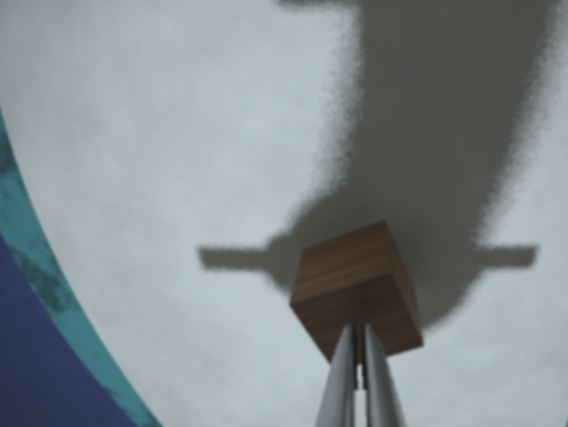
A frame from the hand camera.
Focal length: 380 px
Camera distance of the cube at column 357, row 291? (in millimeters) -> 121 millimeters.
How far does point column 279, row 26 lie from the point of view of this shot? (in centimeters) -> 12.3 centimeters.
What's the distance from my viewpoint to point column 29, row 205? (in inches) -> 7.2 inches.
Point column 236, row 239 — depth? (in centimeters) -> 16.4 centimeters.
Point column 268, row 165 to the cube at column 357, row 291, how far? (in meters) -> 0.059 meters.
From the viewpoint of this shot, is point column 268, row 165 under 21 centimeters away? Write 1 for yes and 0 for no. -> 1
